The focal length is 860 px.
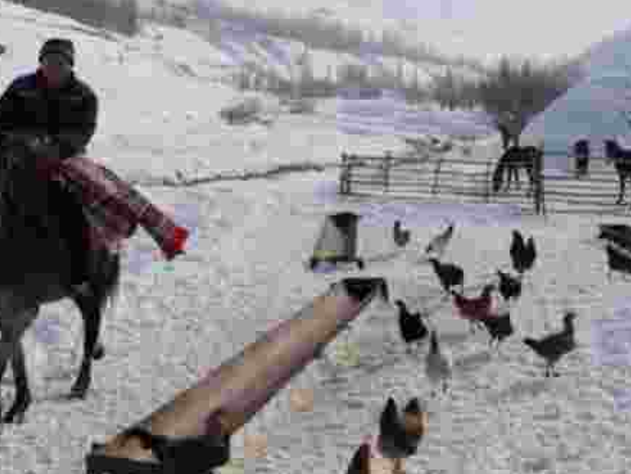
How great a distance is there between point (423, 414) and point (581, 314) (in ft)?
13.5

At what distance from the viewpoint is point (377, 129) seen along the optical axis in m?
74.5

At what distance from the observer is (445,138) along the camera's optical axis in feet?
229

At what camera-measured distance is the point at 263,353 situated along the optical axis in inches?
359

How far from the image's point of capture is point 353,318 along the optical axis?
1166 cm

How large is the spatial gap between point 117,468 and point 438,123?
253ft

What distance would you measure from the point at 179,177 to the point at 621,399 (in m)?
30.4

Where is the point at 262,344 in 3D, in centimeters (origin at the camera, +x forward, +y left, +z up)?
(936, 59, -115)

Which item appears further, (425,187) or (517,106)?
(517,106)

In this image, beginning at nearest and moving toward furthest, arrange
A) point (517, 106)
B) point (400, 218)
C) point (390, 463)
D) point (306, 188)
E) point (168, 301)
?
point (390, 463) → point (168, 301) → point (400, 218) → point (306, 188) → point (517, 106)

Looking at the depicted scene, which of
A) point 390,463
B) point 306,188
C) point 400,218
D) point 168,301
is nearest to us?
point 390,463

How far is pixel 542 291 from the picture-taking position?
13.7 metres

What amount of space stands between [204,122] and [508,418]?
206ft

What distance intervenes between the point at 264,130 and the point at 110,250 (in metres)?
53.9

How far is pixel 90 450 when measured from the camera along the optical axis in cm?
753

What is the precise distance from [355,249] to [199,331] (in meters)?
5.93

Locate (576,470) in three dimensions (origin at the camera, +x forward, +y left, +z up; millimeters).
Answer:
(7519, -2026, -1848)

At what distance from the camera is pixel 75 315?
11.7 meters

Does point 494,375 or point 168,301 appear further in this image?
point 168,301

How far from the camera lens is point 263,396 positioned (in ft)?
27.6

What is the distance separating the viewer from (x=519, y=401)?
30.0 ft

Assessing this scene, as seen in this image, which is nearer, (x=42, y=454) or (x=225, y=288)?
(x=42, y=454)

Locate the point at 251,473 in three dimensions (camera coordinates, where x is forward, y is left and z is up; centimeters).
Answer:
(772, 58, -207)
